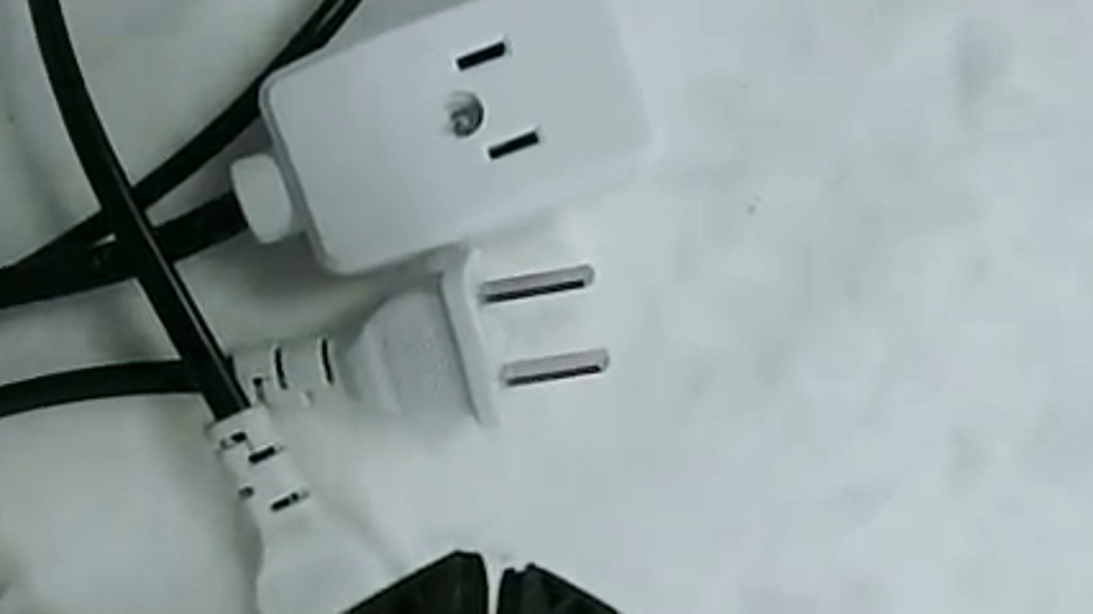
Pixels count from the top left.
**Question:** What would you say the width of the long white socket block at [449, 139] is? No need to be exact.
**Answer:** 3cm

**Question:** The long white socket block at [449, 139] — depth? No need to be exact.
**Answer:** 15cm

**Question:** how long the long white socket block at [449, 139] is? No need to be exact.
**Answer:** 5cm

